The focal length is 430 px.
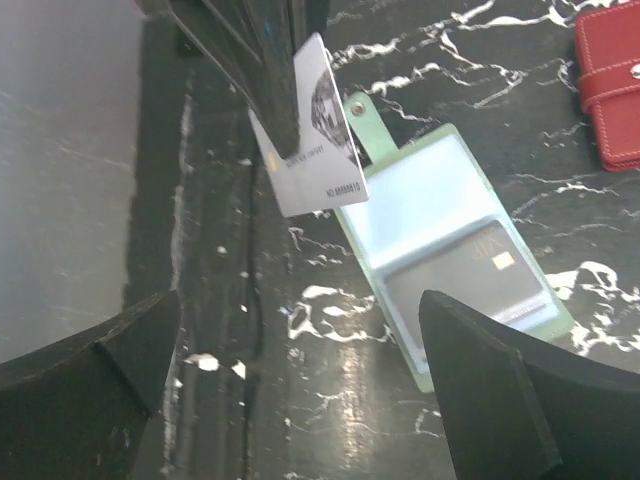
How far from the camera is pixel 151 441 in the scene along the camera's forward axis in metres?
0.336

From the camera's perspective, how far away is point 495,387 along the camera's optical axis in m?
0.086

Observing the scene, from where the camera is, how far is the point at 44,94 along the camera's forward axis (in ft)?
1.500

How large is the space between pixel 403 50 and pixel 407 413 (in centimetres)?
27.1

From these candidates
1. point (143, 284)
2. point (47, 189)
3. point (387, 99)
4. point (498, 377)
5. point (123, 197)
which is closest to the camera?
point (498, 377)

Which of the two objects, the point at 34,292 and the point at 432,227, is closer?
the point at 432,227

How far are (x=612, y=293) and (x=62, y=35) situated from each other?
0.568 m

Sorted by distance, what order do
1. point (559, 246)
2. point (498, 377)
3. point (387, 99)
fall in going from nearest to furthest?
point (498, 377)
point (559, 246)
point (387, 99)

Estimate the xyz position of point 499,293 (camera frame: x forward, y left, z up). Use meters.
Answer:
(0.276, -0.113, -0.034)

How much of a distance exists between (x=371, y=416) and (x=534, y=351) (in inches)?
9.23

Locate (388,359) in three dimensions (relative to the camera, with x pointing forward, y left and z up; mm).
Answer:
(300, -47, -82)

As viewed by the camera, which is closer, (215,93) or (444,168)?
(444,168)

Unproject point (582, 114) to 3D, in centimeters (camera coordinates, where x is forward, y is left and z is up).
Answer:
(29.6, -17.6, 8.4)

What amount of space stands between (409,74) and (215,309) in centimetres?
24.0

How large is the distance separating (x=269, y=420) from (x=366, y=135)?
0.735 ft

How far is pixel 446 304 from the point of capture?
0.121 meters

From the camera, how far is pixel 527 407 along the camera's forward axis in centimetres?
7.4

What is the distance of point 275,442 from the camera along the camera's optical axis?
1.025 ft

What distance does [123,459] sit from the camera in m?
0.105

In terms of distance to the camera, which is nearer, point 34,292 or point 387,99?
point 387,99

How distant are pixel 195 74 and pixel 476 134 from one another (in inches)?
10.10

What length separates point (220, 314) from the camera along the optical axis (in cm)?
34.6

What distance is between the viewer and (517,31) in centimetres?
32.1
